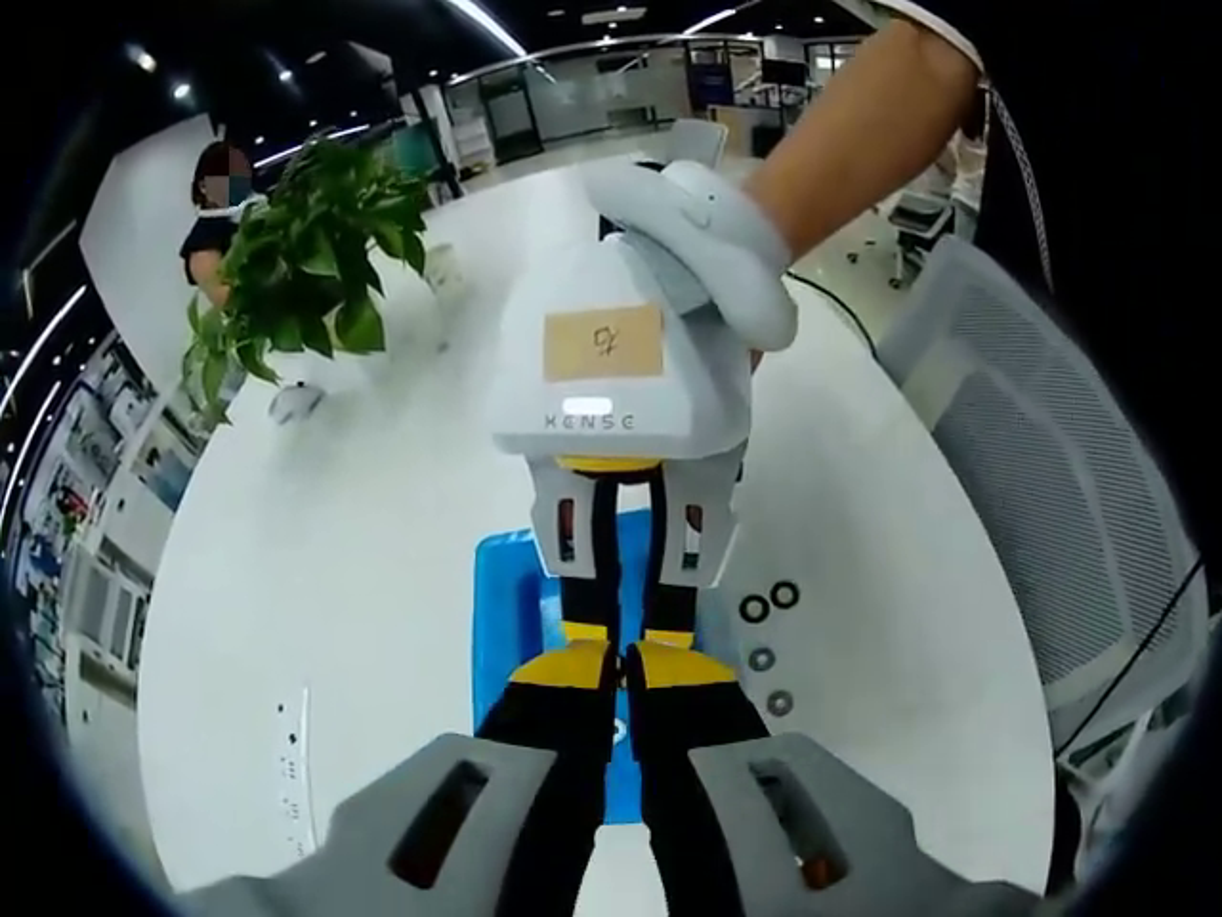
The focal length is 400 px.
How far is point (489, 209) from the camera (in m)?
0.962
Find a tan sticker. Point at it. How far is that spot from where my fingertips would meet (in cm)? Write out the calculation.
Where the fingertips would meet: at (629, 649), depth ≈ 11.6 cm
Tan sticker: at (604, 342), depth ≈ 8.1 cm
Forward = object depth - fingertip depth = 8.1 - 11.6 = -3.5 cm
Right of the fingertips ≈ -0.6 cm
Down from the fingertips ≈ -8.3 cm
Distance = √(forward² + right² + down²) = √((-3.5)² + (-0.6)² + (-8.3)²) = 9.0 cm
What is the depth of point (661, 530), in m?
0.156
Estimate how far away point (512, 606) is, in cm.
24.4
